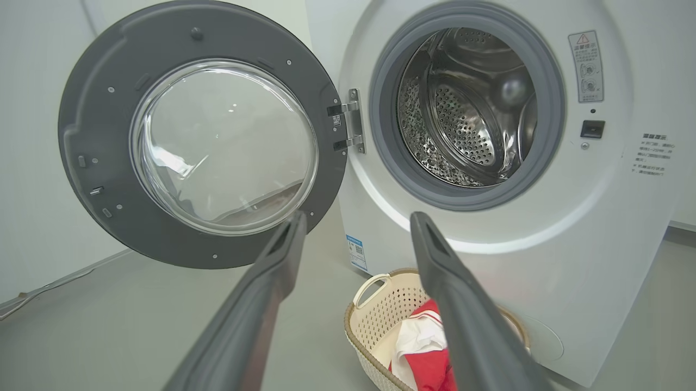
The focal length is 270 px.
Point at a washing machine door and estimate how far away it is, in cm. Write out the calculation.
Pixel: (200, 136)
Opposite edges: (79, 198), (322, 67)
Span in pixels = √((322 − 79)² + (198 − 67)²) = 276 px
True span ≈ 41.2 cm
Depth = focal length × true span / span in pixels = 270 × 41.2 / 276 = 40.3 cm
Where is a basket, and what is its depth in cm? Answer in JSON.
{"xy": [375, 314], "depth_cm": 55.7}
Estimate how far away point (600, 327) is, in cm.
37.6
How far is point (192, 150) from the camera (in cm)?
39.2
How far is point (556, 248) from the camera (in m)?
0.37
